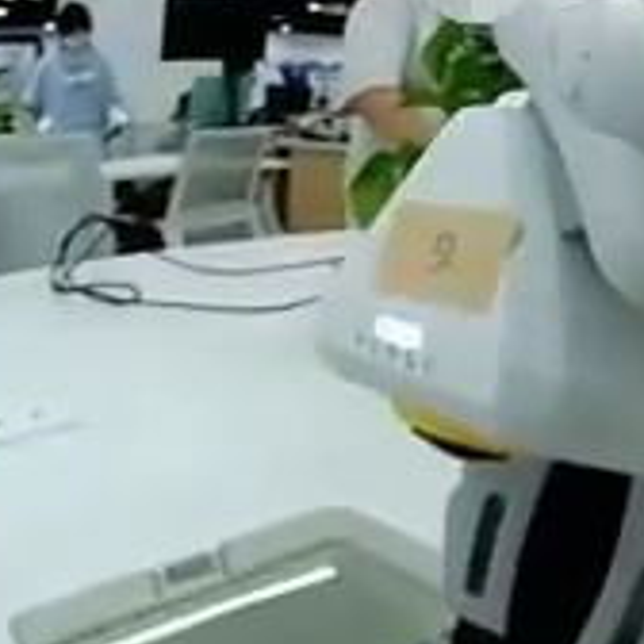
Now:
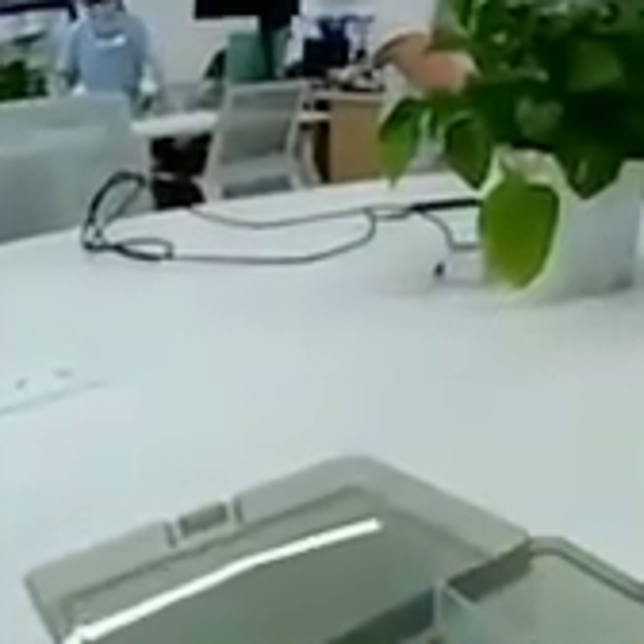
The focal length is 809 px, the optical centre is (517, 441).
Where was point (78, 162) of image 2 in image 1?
[44, 200]
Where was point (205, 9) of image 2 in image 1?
[171, 51]
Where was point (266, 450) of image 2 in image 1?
[244, 500]
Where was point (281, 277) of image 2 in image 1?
[251, 326]
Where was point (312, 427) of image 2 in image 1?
[289, 478]
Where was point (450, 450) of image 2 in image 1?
[427, 503]
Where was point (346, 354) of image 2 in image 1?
[319, 405]
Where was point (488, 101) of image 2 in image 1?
hidden
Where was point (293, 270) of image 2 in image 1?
[262, 319]
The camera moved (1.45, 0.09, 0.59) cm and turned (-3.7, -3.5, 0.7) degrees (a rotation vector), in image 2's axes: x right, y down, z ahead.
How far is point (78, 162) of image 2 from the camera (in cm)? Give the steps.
Match in image 1: (44, 200)
Lens distortion: too large to triangulate
Depth by eye: about 101.8 cm
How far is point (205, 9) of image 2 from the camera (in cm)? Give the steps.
Match in image 1: (171, 51)
Lens distortion: too large to triangulate
Depth by eye: about 333.8 cm
